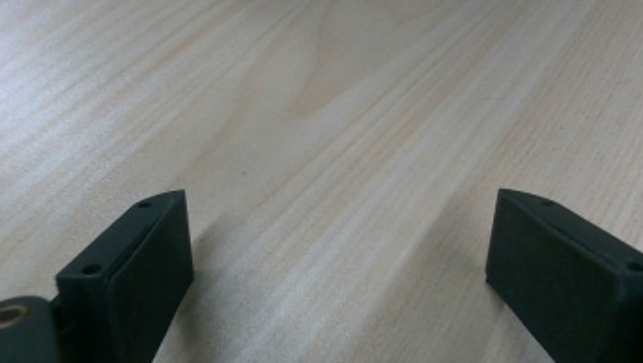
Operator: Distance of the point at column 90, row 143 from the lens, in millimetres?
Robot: 121 millimetres.
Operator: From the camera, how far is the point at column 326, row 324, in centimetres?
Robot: 9.7 centimetres.
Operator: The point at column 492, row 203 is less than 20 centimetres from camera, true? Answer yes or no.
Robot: Yes.
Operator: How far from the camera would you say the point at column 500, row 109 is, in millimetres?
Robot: 133 millimetres.
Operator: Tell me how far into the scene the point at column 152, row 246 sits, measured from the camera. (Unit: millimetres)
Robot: 72 millimetres.
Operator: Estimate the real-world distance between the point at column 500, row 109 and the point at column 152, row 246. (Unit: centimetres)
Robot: 11.3 centimetres.
